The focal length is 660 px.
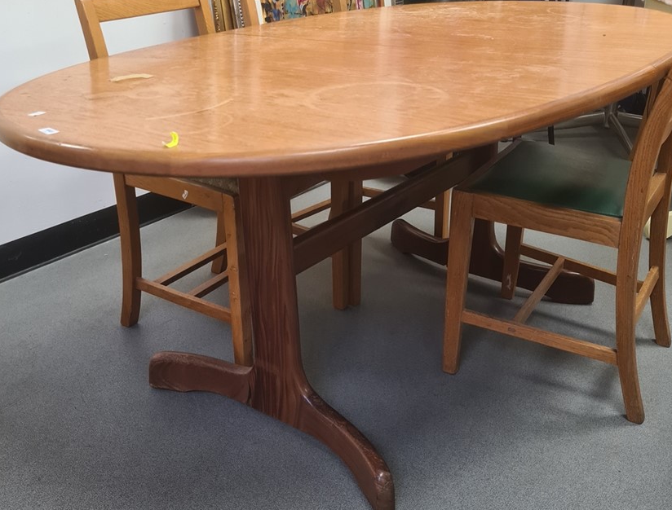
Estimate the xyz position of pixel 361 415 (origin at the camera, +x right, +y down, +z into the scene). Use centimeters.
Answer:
(6, 38, 157)

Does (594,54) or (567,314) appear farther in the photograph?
(567,314)

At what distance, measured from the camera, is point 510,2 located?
7.44ft

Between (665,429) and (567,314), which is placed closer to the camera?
(665,429)

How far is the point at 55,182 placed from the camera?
2368 mm

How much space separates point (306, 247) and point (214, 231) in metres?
1.18

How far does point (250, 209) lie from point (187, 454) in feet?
1.92

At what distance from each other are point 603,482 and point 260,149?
3.34 ft

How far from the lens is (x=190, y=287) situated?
219 cm

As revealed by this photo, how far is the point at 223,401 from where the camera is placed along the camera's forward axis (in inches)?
64.2

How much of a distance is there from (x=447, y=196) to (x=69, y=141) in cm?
162

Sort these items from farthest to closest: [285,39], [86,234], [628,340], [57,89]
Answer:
[86,234] > [285,39] > [628,340] > [57,89]

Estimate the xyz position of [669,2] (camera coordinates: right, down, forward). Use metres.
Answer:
(1.31, -0.99, 2.59)

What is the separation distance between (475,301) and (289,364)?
0.82m

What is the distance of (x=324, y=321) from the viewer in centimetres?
198

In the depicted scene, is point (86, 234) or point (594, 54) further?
point (86, 234)

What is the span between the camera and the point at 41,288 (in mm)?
2201

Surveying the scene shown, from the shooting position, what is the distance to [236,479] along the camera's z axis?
1.39 metres

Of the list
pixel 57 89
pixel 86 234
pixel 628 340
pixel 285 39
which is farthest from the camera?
pixel 86 234

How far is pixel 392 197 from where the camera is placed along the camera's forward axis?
1.72 meters

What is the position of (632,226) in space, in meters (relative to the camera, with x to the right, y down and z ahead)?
(0.62, -0.06, 1.37)

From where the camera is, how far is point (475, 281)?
7.09 ft

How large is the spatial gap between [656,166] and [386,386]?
873 mm
